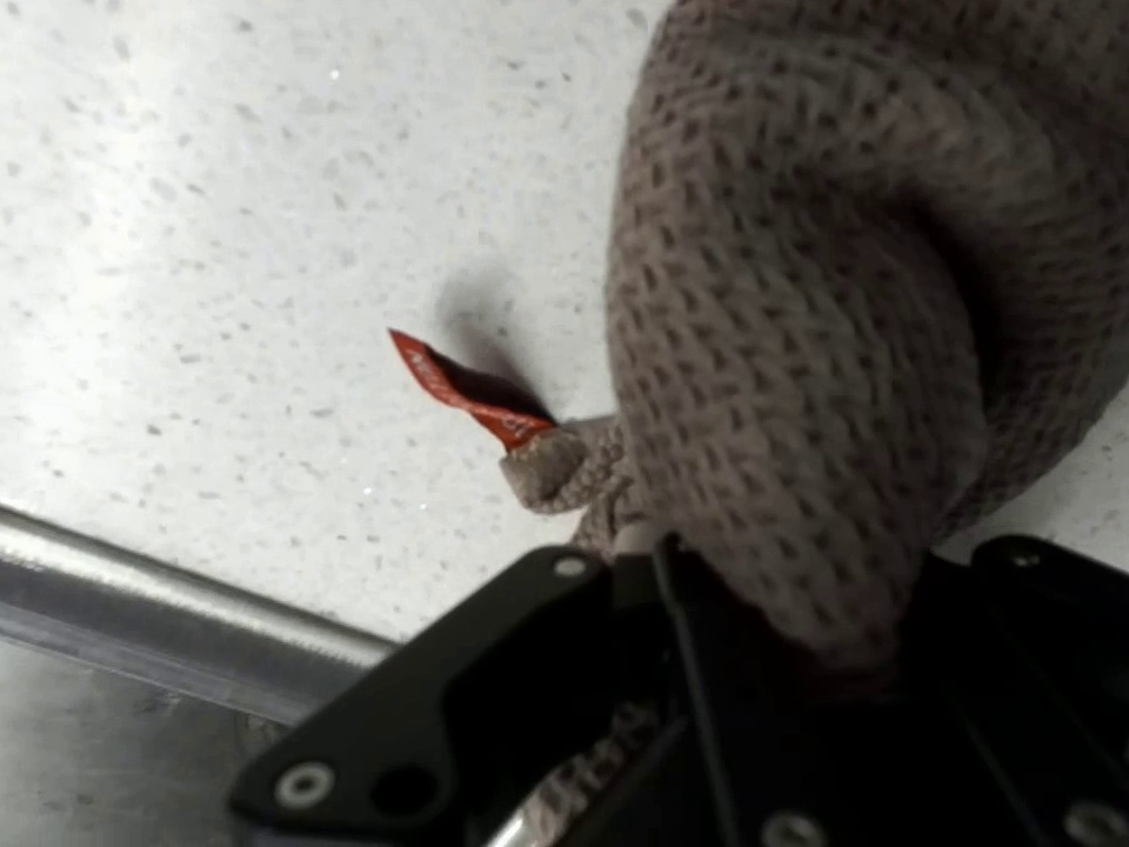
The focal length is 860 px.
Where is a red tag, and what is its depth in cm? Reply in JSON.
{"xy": [471, 389], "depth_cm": 18.1}
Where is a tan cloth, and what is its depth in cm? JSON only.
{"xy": [926, 172], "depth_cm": 11.3}
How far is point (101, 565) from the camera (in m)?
0.21
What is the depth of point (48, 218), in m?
0.16
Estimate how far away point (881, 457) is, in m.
0.11
